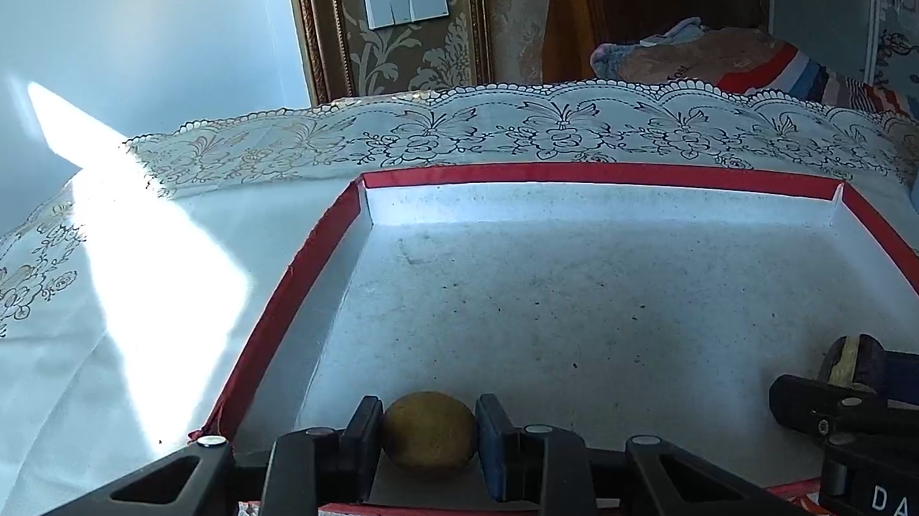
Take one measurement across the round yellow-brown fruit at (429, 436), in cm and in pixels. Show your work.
Real span ≈ 2.5 cm
Opposite edges: (429, 391), (429, 476)
Span in pixels = 476 - 391 = 85 px
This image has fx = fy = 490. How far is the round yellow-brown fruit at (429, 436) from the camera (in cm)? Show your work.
Depth = focal length × real span / span in pixels = 490 × 2.5 / 85 = 14.4 cm
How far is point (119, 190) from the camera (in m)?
0.416
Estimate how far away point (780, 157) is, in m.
0.342
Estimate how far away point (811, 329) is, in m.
0.184
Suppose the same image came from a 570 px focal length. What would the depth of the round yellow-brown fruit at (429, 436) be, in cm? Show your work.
Depth = focal length × real span / span in pixels = 570 × 2.5 / 85 = 16.8 cm
